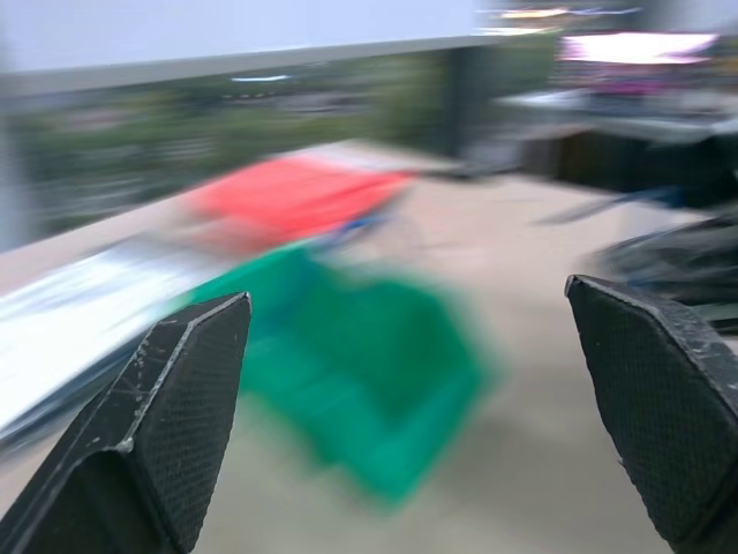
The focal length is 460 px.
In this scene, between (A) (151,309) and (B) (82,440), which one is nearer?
(B) (82,440)

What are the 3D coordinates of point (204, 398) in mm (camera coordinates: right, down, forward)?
(-27, 20, 74)

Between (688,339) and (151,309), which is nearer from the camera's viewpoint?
(688,339)

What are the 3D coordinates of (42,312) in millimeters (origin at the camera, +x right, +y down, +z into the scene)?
(-282, 29, 388)

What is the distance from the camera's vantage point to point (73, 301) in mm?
398

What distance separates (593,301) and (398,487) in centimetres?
17.4

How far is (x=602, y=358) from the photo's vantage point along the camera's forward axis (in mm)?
87

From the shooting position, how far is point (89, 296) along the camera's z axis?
1.326 feet

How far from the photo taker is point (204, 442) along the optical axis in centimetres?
7.4

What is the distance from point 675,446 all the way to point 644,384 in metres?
0.010

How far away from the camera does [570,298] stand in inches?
3.95

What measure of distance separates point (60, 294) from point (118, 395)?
0.428 meters

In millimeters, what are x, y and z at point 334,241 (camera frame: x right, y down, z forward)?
(-35, -38, 473)

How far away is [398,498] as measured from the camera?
228 millimetres

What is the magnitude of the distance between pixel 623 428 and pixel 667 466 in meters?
0.012

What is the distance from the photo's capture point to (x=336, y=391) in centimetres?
29.0

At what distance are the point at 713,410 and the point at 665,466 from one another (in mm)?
15

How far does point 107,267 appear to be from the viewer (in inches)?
17.85

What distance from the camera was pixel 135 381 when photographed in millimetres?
63

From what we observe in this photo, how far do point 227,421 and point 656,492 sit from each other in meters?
0.074
